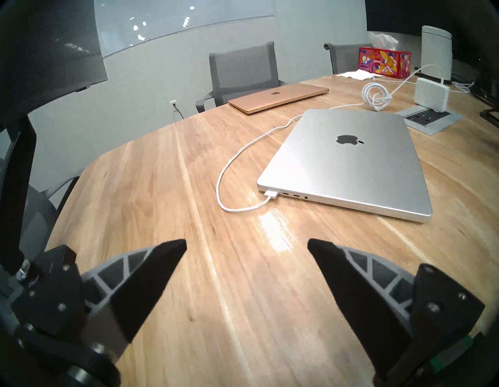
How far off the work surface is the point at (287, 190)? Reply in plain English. It's 0.016 m up.
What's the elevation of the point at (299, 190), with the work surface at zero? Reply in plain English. It's 0.017 m up.
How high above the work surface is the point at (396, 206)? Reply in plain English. Its height is 0.016 m.
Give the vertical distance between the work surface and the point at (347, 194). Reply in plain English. Its height is 0.016 m.
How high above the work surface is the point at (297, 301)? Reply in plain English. It's 0.000 m up.
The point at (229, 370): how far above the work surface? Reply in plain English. Its height is 0.000 m.
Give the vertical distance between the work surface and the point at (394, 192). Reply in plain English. It's 0.017 m up.
